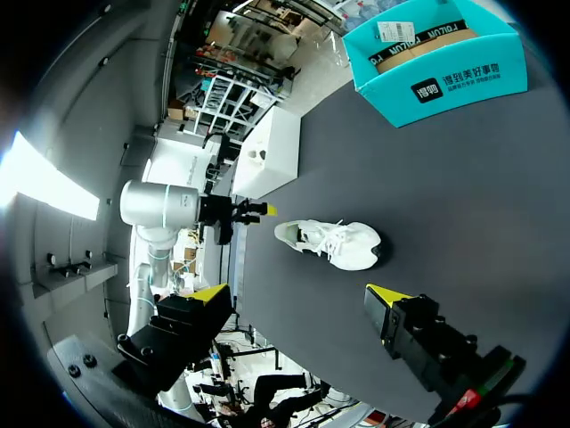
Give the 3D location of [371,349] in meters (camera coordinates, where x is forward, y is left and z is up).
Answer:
(0.328, -0.167, -0.296)

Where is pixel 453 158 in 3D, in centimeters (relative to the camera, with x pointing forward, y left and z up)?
(25.3, -29.9, 11.7)

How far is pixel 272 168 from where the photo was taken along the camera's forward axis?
0.630 meters

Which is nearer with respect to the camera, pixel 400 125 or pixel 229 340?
pixel 400 125

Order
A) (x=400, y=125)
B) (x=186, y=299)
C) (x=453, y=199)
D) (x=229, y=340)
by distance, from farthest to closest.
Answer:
(x=229, y=340) > (x=400, y=125) > (x=453, y=199) > (x=186, y=299)

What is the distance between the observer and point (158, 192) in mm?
312

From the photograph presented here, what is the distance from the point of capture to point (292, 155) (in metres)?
0.691

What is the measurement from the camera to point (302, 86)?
8.273 ft

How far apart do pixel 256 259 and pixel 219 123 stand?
447.5 centimetres

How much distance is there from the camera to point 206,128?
165.94 inches

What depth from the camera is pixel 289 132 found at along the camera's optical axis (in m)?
0.697

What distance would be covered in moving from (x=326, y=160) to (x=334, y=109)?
20.4cm

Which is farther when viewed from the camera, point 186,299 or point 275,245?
point 275,245

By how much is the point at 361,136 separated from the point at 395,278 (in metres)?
0.373

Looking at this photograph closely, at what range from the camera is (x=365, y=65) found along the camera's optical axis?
35.1 cm

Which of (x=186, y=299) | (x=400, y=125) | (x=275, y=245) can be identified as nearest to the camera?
(x=186, y=299)

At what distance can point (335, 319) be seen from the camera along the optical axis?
17.14 inches

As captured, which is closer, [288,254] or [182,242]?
[288,254]

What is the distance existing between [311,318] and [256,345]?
1.826 meters

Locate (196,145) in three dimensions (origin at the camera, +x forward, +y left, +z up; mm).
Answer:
(4152, 2699, 1944)

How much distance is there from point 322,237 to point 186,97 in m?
4.050

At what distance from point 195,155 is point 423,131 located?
4.901 meters

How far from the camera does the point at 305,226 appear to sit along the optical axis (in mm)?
450
